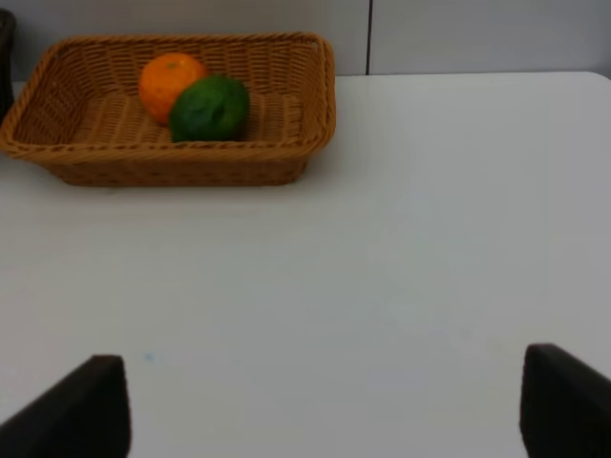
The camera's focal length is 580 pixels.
Only counting the approach direction, the green lime-like fruit is forward of the fingertip plane by seventeen inches.
The TCP must translate sideways to align with the green lime-like fruit, by three inches left.
